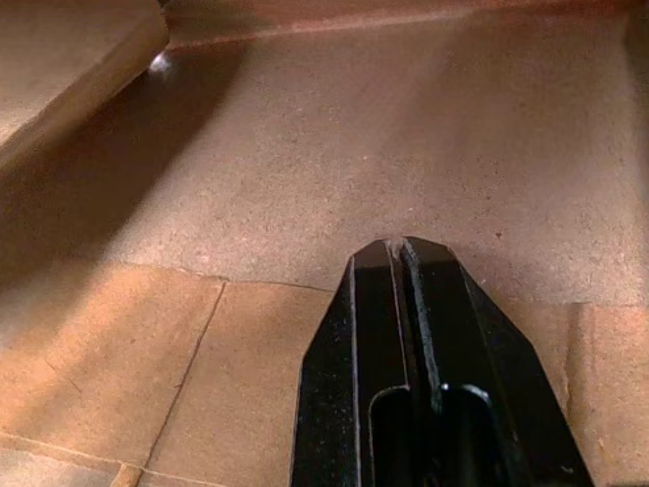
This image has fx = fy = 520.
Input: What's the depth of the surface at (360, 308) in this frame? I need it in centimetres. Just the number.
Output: 7.4
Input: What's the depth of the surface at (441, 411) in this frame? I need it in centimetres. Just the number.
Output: 6.3
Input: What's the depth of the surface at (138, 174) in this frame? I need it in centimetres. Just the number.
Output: 13.8
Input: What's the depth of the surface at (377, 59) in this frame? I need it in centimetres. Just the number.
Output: 13.9
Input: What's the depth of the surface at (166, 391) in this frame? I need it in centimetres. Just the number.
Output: 10.3
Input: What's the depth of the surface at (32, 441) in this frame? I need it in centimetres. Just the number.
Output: 10.2
